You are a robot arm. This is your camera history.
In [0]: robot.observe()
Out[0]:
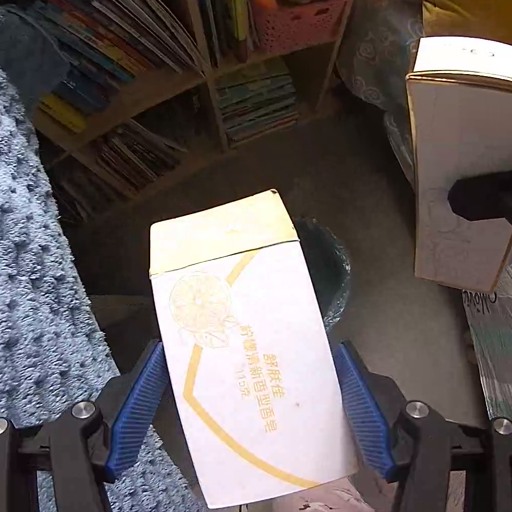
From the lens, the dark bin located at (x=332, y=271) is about 0.619 m away.
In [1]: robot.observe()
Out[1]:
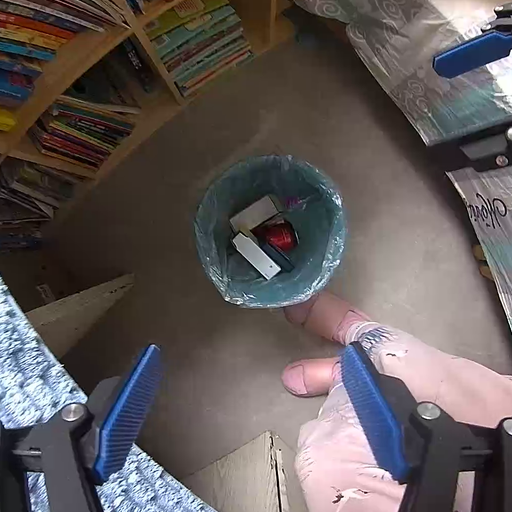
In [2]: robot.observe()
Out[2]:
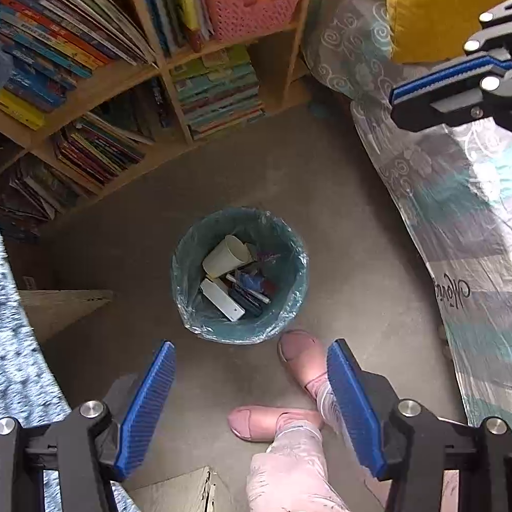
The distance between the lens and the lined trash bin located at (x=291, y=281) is 0.603 m.
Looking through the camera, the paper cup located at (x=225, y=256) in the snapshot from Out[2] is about 0.695 m away.
